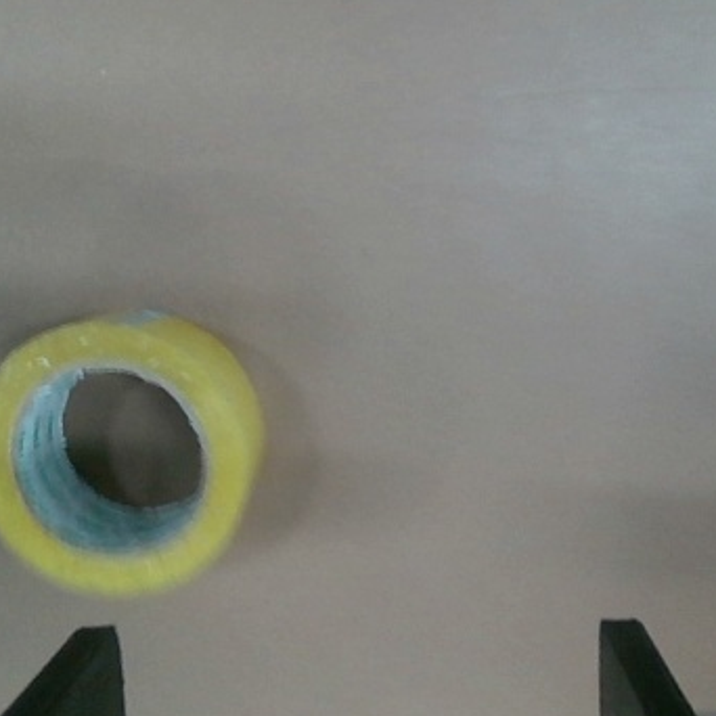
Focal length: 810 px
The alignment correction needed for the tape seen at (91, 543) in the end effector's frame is 11.8 centimetres left and 3.9 centimetres down.
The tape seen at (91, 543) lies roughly 20.0 centimetres from the fingertips.
